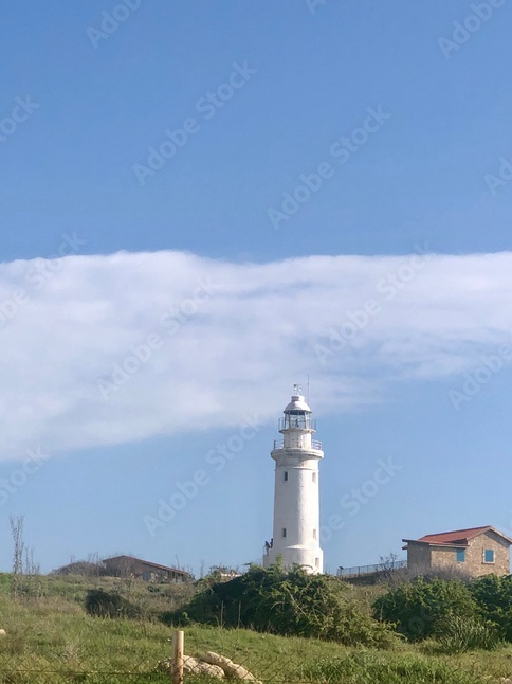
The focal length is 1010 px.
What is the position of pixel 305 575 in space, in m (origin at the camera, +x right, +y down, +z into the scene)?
(1.43, 6.76, 29.16)

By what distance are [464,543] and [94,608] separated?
22372mm

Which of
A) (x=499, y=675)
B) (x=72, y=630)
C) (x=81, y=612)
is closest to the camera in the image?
(x=499, y=675)

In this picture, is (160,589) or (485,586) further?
(160,589)

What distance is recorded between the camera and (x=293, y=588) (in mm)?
27638

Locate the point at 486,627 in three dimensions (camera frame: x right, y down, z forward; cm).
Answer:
(593, 737, 2584)

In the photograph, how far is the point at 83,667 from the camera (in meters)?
14.0

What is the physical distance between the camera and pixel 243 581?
29754 millimetres

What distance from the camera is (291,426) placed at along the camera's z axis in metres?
44.6

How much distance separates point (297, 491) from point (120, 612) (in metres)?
16.1

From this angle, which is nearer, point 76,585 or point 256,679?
point 256,679

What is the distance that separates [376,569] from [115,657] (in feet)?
113

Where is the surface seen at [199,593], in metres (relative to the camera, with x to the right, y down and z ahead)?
(-1.72, 7.72, 31.04)

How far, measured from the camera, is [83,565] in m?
56.0

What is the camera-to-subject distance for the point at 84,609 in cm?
2897

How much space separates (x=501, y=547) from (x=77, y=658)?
1473 inches

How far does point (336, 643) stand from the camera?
2433 cm

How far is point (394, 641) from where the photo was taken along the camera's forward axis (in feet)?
79.8

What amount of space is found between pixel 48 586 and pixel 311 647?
19.4 meters

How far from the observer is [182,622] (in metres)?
27.3

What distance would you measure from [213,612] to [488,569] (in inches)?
891

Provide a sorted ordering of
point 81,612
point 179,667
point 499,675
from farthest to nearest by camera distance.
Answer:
point 81,612 → point 499,675 → point 179,667

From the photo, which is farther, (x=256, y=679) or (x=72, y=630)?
(x=72, y=630)
